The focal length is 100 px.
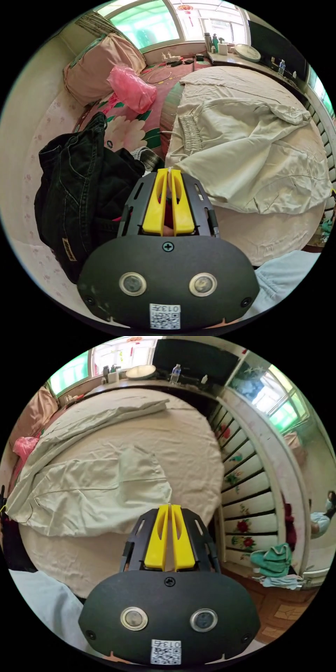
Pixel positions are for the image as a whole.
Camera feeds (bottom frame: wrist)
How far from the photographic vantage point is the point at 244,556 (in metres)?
0.482

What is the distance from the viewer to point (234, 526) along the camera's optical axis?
602 millimetres

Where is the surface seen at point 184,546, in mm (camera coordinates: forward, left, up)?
(71, -11, -30)

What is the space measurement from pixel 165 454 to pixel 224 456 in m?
0.650

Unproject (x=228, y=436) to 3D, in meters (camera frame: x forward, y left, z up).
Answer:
(0.573, -0.478, 0.563)

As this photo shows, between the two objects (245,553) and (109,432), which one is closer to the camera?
(109,432)

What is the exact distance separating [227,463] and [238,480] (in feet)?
0.597

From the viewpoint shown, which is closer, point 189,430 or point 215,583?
point 215,583

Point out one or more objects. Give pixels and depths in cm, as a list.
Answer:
- bed (196, 440): 33.1 cm

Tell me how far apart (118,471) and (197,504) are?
249 millimetres

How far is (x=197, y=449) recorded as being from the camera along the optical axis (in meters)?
0.322

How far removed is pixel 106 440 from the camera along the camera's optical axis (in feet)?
0.851

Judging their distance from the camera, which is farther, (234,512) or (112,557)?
(234,512)

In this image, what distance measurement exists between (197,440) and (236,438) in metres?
0.479

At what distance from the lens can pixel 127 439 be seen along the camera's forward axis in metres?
0.275

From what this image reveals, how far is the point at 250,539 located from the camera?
45.9cm

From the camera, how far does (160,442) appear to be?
296 millimetres

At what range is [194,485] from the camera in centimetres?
28.8
